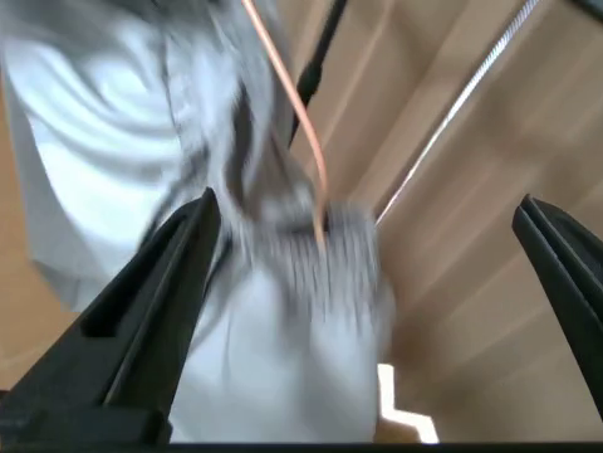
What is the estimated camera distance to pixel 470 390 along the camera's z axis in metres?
1.06

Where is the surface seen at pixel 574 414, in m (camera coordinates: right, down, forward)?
(0.609, 0.420, 0.854)

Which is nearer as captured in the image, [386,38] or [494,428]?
[386,38]

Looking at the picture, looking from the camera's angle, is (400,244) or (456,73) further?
(400,244)

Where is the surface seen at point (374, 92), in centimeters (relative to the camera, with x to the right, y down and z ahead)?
(14.6, -26.3, 79.7)

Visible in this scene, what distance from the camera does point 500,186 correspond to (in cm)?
71.6

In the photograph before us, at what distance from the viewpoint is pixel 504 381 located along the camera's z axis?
3.139ft

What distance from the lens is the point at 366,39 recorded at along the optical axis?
76.4 cm

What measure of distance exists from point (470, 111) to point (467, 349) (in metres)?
0.60

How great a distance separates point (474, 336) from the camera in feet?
3.12

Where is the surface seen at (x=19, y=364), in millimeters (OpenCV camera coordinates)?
(-649, 319, 1001)

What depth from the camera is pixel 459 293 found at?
911mm

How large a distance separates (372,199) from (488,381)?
55.1cm

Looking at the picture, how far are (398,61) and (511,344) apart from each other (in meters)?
0.66

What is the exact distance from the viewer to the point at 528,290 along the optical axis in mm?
779

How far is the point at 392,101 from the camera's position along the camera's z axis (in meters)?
0.78

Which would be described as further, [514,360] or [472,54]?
[514,360]

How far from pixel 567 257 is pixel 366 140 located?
2.614 feet

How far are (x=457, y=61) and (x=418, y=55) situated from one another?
0.07 metres

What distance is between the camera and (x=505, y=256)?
77.8cm

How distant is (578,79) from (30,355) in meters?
1.25
